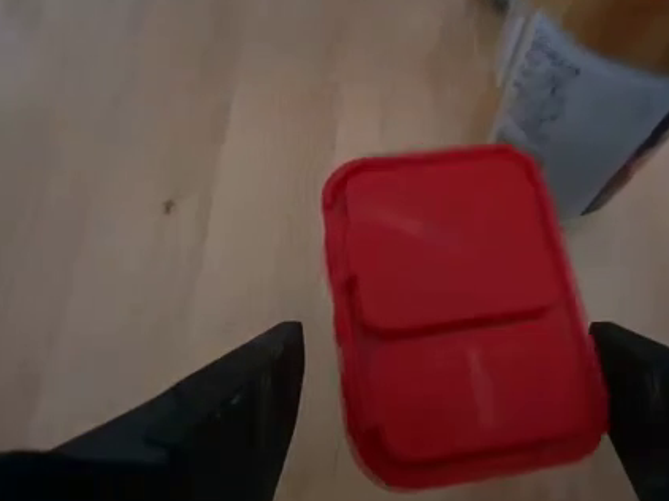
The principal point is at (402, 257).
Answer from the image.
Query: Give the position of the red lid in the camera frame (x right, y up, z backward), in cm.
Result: 1.3, -2.4, -9.0
